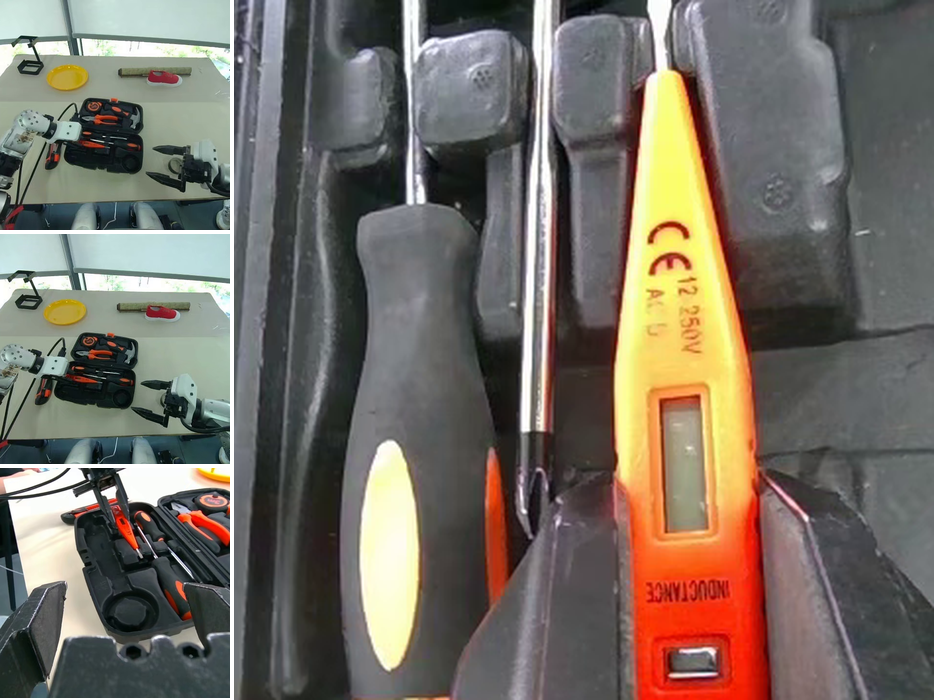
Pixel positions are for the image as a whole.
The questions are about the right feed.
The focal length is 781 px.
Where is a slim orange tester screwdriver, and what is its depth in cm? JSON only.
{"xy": [676, 457], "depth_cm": 9.4}
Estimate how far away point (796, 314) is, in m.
0.11
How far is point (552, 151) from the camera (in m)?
0.12
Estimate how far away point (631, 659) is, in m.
0.07
